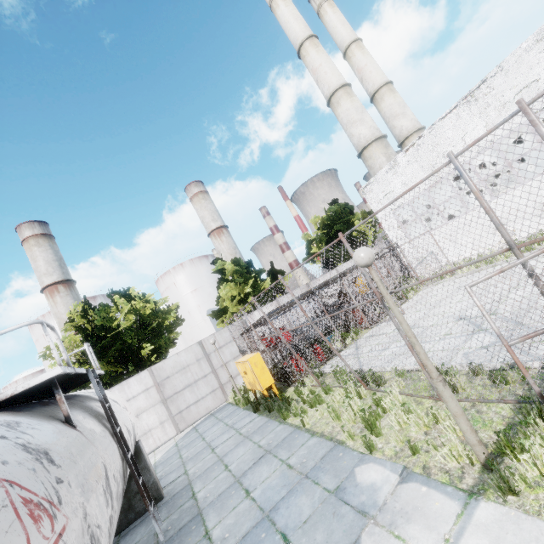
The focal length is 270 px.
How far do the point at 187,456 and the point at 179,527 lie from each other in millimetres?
4366

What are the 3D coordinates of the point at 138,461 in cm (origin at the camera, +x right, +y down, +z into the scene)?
(-392, 557, 801)

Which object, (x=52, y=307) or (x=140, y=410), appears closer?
(x=140, y=410)

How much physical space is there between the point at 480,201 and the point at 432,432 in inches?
159

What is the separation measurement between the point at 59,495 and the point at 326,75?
3222 cm

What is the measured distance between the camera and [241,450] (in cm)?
834

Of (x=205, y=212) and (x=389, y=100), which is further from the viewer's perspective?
(x=205, y=212)

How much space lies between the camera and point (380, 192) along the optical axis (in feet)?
63.1

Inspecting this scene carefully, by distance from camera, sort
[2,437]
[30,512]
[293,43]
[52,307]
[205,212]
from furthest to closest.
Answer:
1. [205,212]
2. [52,307]
3. [293,43]
4. [2,437]
5. [30,512]

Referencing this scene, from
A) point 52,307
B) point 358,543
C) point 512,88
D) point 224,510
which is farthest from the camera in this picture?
point 52,307

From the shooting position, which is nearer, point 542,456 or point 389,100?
point 542,456

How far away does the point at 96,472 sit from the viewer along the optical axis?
11.1ft

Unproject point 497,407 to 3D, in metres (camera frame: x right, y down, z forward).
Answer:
(3.86, 2.32, 4.65)

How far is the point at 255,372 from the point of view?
34.8ft

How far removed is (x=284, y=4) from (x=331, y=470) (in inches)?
1476

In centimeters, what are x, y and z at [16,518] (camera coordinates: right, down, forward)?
(-168, 162, 179)

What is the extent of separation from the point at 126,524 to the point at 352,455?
267 inches

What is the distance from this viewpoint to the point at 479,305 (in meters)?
3.43

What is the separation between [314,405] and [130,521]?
5995 millimetres

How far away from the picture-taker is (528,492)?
3.19 metres

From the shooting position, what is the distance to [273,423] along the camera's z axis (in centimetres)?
899

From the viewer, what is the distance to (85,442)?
12.2 feet

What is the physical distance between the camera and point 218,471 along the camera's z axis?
7.84 meters
